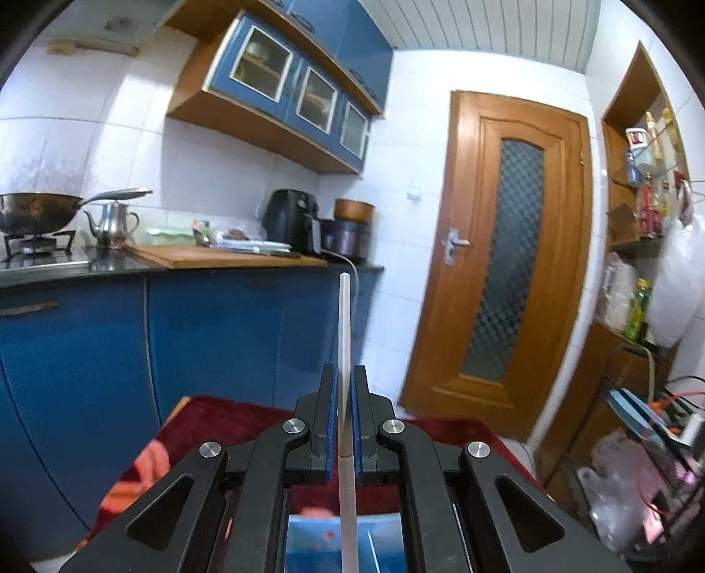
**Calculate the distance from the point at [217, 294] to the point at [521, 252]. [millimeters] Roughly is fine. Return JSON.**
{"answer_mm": 1314}

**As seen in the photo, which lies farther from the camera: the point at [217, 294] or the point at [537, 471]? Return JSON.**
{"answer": "point at [537, 471]"}

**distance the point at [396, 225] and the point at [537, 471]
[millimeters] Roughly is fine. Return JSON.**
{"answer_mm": 1582}

